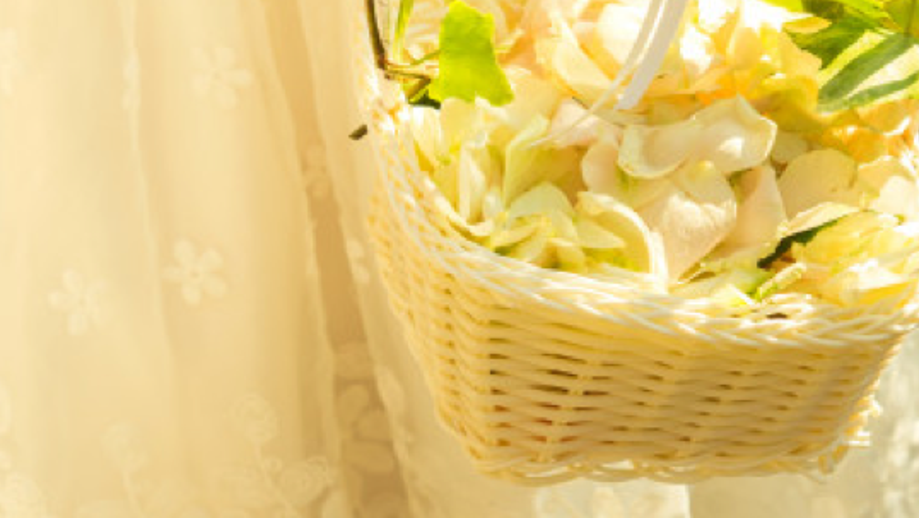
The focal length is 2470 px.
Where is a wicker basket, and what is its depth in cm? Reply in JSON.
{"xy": [626, 351], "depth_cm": 82.1}
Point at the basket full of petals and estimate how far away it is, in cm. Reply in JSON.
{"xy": [661, 233], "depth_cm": 85.3}
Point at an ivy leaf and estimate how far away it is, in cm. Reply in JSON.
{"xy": [882, 65], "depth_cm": 82.8}
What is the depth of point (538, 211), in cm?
84.9
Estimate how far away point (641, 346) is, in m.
0.817
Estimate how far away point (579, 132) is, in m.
0.875
